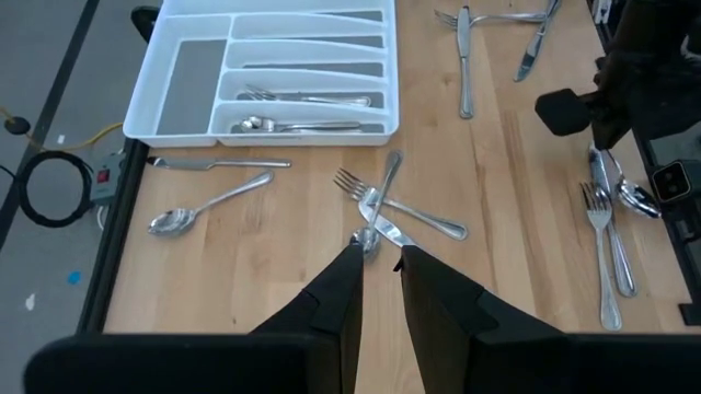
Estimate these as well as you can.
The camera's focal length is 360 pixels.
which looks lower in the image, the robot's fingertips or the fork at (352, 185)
the robot's fingertips
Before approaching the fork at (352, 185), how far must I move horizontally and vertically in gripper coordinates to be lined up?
1.4 cm left, then 9.4 cm down
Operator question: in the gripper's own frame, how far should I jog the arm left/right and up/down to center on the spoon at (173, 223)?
25.2 cm left, then 13.5 cm down
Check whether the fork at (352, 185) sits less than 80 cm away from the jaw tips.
yes
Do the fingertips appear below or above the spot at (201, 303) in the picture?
above
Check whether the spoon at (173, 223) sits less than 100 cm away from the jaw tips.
yes
